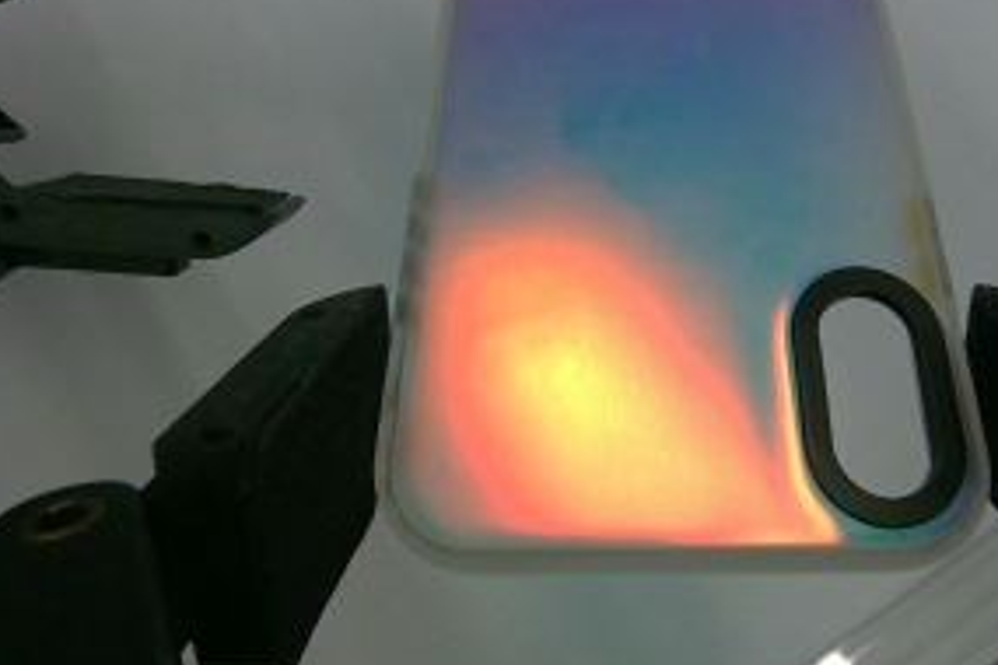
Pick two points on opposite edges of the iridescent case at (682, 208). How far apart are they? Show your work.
Real size ≈ 6.2 cm
Edge pixels: (418, 208), (929, 208)
Apparent size = 929 - 418 = 511 px
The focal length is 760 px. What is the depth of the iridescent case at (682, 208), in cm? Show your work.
Depth = focal length * real size / apparent size = 760 * 6.2 / 511 = 9.2 cm
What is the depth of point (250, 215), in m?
0.131
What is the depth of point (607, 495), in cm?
7.7
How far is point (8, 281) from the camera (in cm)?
25.5
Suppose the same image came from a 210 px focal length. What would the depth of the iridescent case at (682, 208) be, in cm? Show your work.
Depth = focal length * real size / apparent size = 210 * 6.2 / 511 = 2.5 cm
